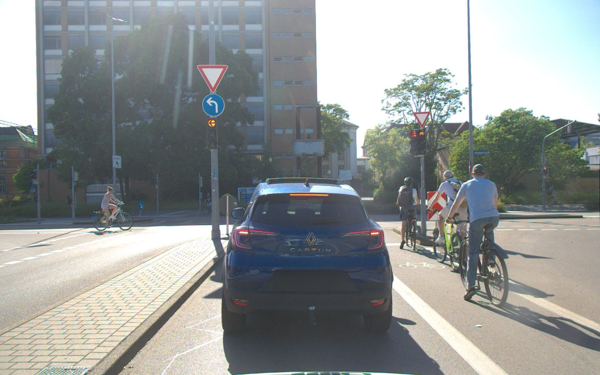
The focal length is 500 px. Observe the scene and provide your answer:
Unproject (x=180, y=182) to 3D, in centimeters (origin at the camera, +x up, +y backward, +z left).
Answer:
(19, -5682, 1403)

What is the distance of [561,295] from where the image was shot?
7272mm

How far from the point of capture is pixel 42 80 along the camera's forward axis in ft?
254

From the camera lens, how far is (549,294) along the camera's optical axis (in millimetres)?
7334

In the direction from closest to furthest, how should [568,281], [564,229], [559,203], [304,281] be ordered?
[304,281] → [568,281] → [564,229] → [559,203]

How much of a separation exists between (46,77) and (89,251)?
7598 centimetres

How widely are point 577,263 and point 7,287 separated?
410 inches

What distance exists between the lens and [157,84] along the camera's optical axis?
49872 millimetres

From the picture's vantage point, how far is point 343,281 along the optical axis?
4.70m

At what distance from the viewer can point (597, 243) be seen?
43.5 ft

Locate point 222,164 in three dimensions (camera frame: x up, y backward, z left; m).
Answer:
(2.07, -55.17, 8.95)

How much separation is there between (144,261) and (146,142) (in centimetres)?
4069

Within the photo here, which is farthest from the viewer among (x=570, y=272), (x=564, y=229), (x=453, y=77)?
(x=453, y=77)

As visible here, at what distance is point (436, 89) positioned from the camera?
223 feet

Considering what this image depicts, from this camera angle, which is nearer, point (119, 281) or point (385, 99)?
point (119, 281)

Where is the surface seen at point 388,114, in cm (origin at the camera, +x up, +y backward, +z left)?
(935, -7061, -1177)

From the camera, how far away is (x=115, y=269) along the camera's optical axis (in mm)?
9617

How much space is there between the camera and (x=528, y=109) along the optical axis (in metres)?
44.7

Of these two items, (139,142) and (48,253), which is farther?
(139,142)

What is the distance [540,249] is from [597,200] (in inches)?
1169

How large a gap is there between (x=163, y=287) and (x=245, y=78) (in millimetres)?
50059

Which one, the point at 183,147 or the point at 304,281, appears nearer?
the point at 304,281

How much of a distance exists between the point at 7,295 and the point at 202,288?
2.82 metres
